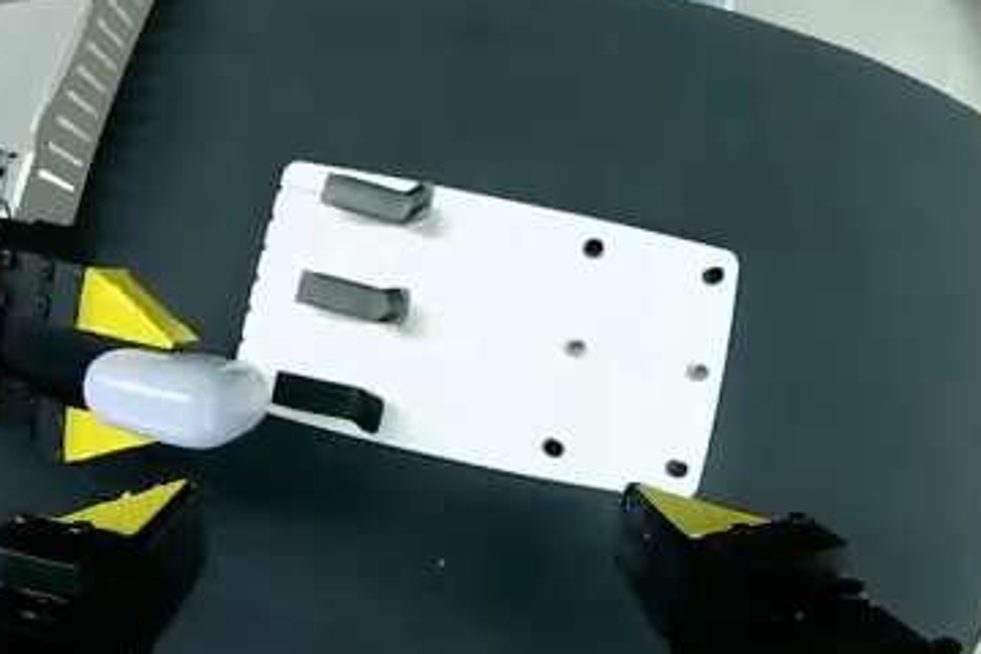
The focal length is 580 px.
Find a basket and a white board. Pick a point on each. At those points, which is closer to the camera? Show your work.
Basket: at (4, 53), depth ~ 43.1 cm
White board: at (554, 352), depth ~ 33.1 cm
Compare the depths: 33.1 < 43.1
Closer: white board
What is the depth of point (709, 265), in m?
0.328
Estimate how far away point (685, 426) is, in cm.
31.5
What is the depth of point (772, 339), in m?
0.323
